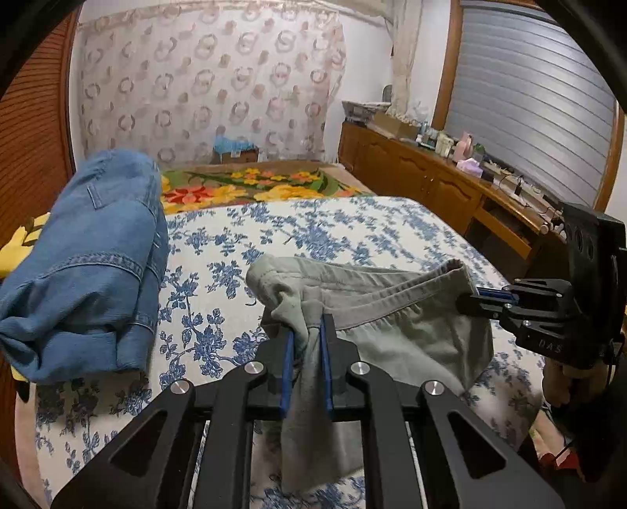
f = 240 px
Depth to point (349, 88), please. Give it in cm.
172.0cm
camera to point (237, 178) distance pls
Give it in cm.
109.1cm
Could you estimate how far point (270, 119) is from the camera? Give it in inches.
66.1in
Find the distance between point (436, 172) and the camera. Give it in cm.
126.4cm
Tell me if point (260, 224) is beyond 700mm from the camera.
no
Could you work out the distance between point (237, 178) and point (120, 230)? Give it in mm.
1033mm
